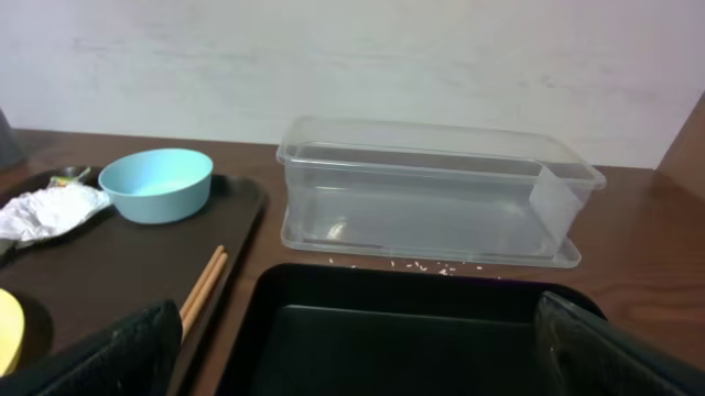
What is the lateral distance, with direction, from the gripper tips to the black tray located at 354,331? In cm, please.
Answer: Something like 0.3 centimetres right.
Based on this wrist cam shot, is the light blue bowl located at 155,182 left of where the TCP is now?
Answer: yes
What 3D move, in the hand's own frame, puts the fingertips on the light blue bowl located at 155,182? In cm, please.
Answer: Move the gripper 24.1 centimetres left, 9.5 centimetres down and 33.3 centimetres forward.
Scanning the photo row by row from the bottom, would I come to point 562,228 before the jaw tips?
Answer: No.
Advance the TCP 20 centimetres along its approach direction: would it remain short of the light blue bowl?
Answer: yes
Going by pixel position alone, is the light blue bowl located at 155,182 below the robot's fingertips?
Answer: No.
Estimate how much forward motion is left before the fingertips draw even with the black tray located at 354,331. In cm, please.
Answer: Estimated 14.9 centimetres.
